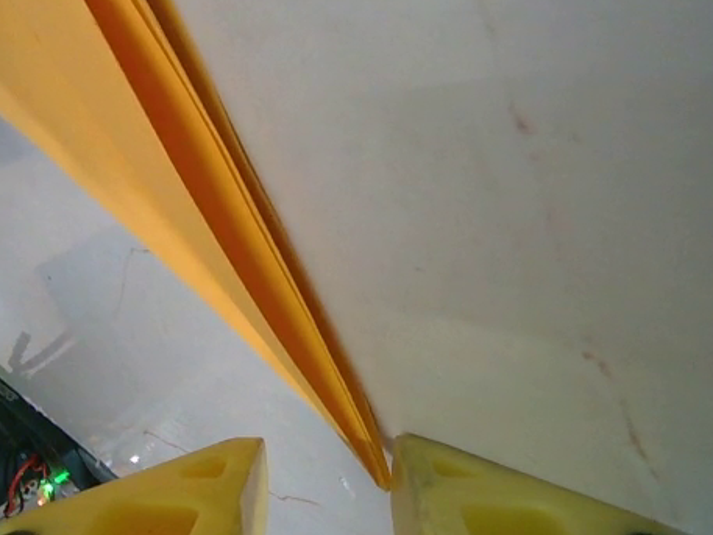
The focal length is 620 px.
more remote of the point at (356, 325) and the point at (66, 226) - the point at (66, 226)
d(the point at (509, 409), the point at (604, 242)) - 1.1 in
range delta the point at (130, 320) minus the point at (604, 242) - 3.9 in
